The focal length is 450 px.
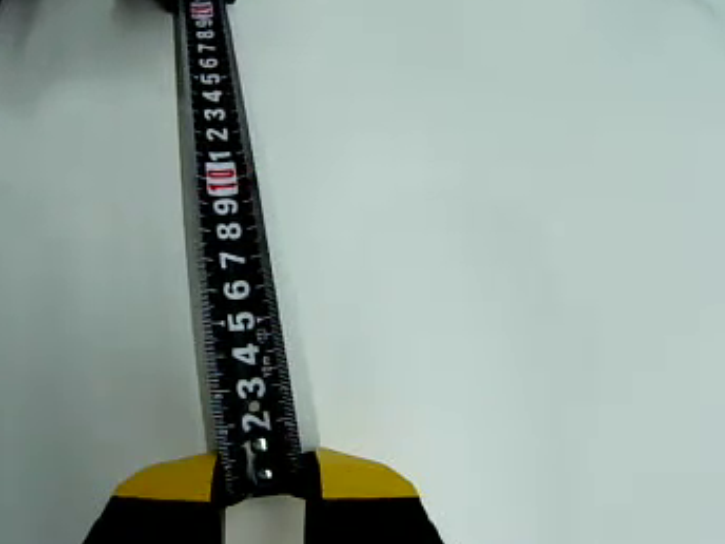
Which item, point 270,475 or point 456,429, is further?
point 456,429

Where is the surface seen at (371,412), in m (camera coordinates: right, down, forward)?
(0.004, 0.045, 0.140)

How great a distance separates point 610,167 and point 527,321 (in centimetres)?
9.5

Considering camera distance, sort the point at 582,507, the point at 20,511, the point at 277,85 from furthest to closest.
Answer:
the point at 277,85
the point at 582,507
the point at 20,511

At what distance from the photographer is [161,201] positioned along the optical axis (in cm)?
14.9

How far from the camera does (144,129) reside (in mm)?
156

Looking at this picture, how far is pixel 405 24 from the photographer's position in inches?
7.76

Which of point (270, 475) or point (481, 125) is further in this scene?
point (481, 125)

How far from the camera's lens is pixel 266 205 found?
0.508 ft

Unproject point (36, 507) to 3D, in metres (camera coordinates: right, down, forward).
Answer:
(-0.104, 0.085, 0.107)

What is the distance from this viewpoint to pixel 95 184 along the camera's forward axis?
146 millimetres

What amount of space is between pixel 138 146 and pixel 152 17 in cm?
8.2

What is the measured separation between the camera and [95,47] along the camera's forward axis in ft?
0.55

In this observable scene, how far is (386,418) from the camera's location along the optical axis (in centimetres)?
14.0

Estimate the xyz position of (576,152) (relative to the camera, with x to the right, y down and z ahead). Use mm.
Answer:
(103, -52, 188)

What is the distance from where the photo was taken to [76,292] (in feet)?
0.44

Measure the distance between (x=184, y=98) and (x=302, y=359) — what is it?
106 millimetres

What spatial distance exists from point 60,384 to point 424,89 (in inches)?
7.35

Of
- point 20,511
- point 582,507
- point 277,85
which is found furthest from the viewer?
point 277,85

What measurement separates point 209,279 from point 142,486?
6.3 centimetres

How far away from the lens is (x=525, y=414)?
14.8cm
